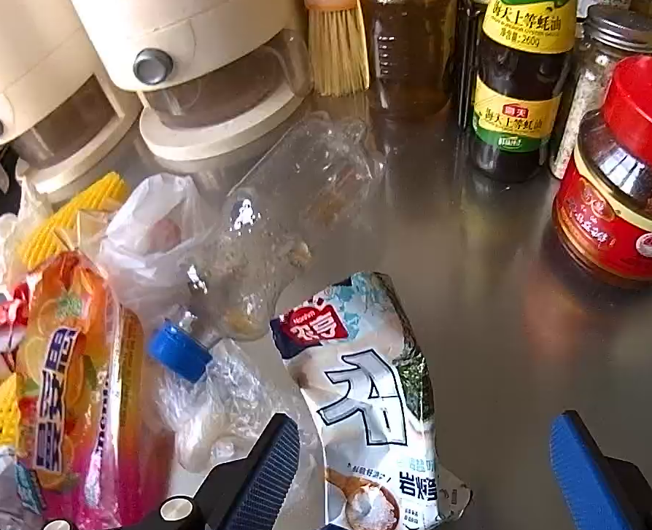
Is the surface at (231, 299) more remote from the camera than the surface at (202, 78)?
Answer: no
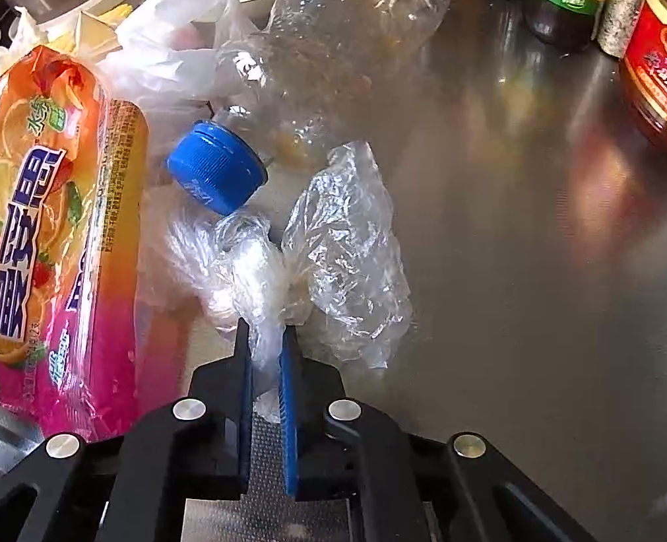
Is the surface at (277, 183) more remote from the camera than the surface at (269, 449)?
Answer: yes
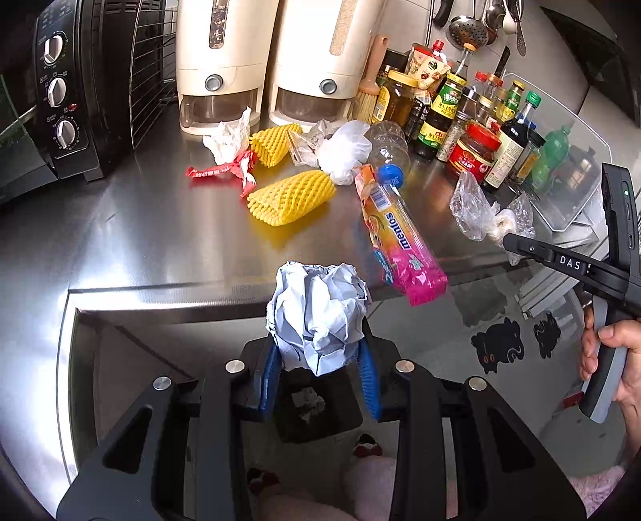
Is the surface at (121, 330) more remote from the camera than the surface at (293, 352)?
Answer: yes
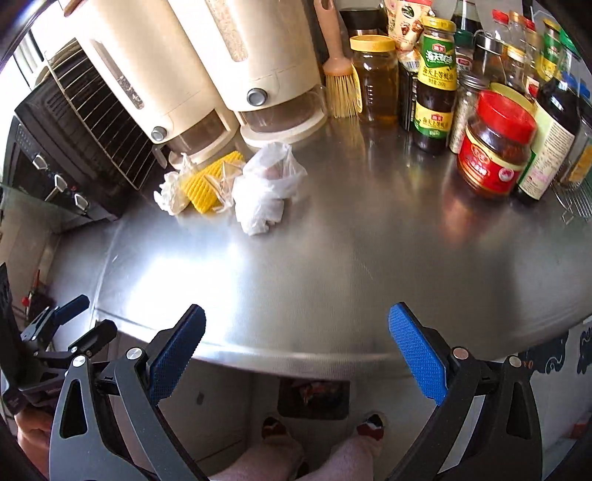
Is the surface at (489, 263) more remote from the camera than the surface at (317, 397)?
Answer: no
